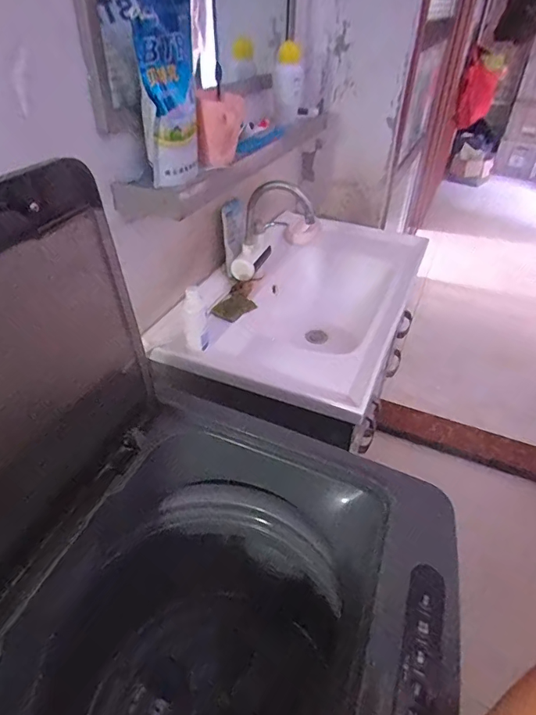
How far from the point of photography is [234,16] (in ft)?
3.930

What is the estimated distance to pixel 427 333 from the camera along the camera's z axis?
212.0 centimetres

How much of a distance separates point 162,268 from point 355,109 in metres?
0.671

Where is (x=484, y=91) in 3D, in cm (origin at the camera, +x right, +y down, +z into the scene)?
(114.4, -140.4, 237.3)

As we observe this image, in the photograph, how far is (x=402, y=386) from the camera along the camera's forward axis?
1874mm

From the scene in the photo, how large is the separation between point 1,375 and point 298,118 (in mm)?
875

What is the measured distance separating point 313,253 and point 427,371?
1.005 m

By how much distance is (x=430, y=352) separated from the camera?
209.1cm

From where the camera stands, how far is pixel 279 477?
0.632 metres

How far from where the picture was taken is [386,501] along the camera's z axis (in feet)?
1.900

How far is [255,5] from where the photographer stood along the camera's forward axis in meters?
1.126

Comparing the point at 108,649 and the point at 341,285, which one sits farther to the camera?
the point at 341,285

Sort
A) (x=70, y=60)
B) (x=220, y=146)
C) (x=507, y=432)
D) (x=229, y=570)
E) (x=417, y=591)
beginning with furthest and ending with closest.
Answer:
(x=507, y=432) → (x=229, y=570) → (x=220, y=146) → (x=70, y=60) → (x=417, y=591)

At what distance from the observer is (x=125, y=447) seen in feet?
1.956

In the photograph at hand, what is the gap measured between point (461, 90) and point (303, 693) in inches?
99.36

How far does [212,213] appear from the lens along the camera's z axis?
981 millimetres

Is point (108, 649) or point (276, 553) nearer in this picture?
point (276, 553)

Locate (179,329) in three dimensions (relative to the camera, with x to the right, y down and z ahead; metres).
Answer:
(-0.172, -0.054, 0.868)

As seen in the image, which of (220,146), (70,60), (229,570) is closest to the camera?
(70,60)

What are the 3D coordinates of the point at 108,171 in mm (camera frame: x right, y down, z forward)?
(-241, -280, 677)

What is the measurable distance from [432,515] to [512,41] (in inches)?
96.54

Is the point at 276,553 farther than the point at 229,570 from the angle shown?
No

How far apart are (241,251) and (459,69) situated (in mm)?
1707
